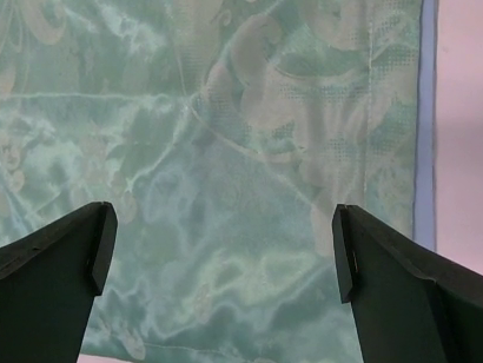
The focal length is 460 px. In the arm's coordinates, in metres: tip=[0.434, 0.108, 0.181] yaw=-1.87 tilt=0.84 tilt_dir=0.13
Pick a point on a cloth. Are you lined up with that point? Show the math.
Cloth: at (184, 51)
Going straight down, the gripper lands at: (336, 157)
Error right in the picture ≈ -0.105 m
Error up in the picture ≈ 0.069 m
Picture right, in the arm's axes = (cos(yaw), sin(yaw)) = (cos(-1.87), sin(-1.87)) = (-0.295, -0.956)
Picture up, in the arm's axes = (-sin(yaw), cos(yaw)) = (0.956, -0.295)
Move = error right · picture right + error up · picture up = -0.105 · (-0.295, -0.956) + 0.069 · (0.956, -0.295) = (0.097, 0.080) m
New position = tip + move = (0.434, 0.108) + (0.097, 0.080) = (0.531, 0.188) m
Length of the move = √(0.097² + 0.080²) = 0.126 m
Lined up (within 0.02 m)? 0.126 ≥ 0.02, so no
